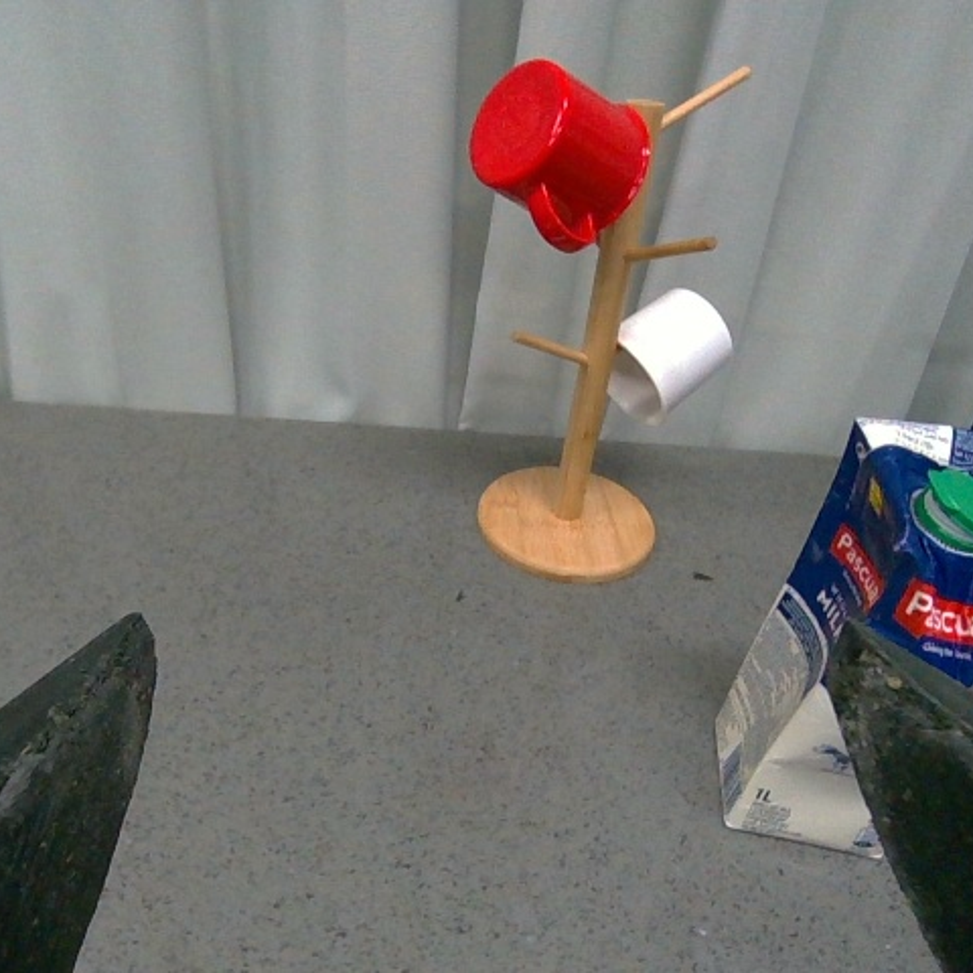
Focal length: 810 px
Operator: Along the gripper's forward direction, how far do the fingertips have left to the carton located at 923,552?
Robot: Something like 163 mm.
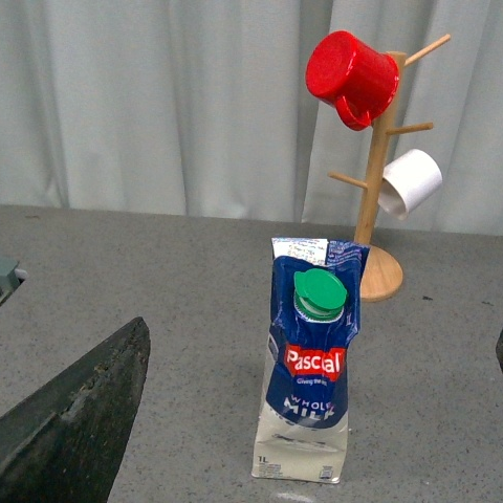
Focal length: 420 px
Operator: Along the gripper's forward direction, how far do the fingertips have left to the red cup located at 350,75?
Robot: Something like 342 mm.
